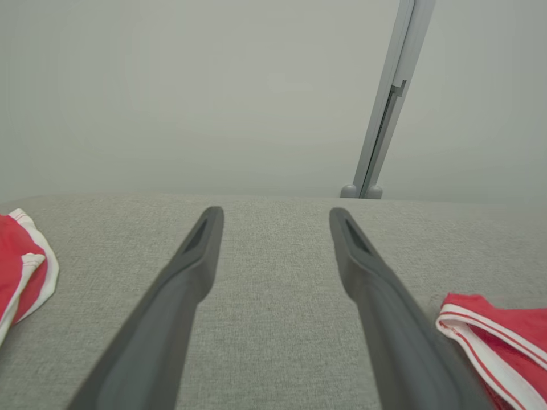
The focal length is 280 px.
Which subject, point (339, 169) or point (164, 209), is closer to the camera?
point (164, 209)

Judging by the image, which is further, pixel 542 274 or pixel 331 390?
pixel 542 274

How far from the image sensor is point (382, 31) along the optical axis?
517 millimetres

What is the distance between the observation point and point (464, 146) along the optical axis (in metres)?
0.658

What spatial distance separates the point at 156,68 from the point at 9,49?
27.5cm

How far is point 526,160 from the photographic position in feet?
2.240

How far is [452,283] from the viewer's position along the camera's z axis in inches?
10.37

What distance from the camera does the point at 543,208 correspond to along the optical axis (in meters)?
0.447

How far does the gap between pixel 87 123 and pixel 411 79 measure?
700 millimetres

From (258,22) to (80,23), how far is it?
0.325 meters

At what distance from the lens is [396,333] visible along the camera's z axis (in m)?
0.061

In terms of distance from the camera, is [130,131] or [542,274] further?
[130,131]

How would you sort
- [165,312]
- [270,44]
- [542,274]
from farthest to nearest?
[270,44] > [542,274] > [165,312]

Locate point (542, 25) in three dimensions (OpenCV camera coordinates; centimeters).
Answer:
(55.4, -37.1, 50.9)

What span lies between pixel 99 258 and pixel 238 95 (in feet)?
1.397

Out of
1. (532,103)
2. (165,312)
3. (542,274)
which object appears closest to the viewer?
(165,312)

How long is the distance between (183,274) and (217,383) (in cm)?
14.3

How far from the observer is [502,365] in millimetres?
173

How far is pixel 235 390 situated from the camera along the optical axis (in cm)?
17.9

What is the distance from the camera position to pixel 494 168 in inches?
27.32

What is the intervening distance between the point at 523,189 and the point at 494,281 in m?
0.677

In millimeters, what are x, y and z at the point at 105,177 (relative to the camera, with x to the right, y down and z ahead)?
(-400, -64, 669)

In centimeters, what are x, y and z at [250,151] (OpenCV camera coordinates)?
(-5.3, -12.5, 64.7)
